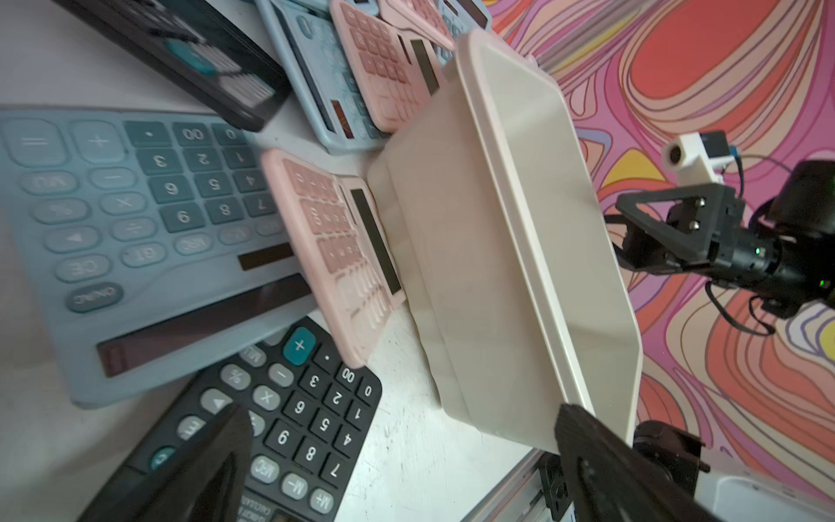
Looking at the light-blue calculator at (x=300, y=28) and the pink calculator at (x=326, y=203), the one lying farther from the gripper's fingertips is the light-blue calculator.
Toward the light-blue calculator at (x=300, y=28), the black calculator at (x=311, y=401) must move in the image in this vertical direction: up.
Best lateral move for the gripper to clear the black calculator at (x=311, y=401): right.
